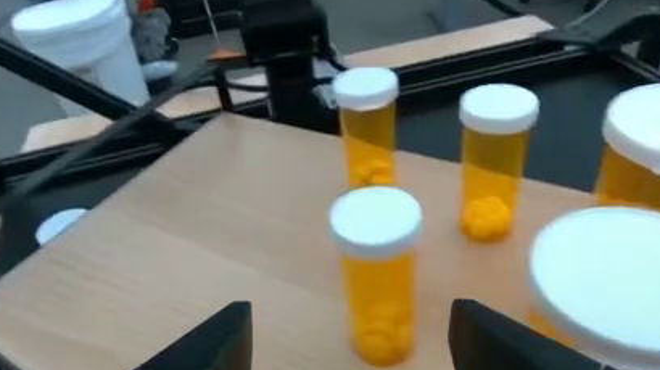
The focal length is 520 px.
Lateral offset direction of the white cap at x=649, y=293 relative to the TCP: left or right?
Right

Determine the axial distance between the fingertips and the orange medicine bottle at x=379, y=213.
48 millimeters

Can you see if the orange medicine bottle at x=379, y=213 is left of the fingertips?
No

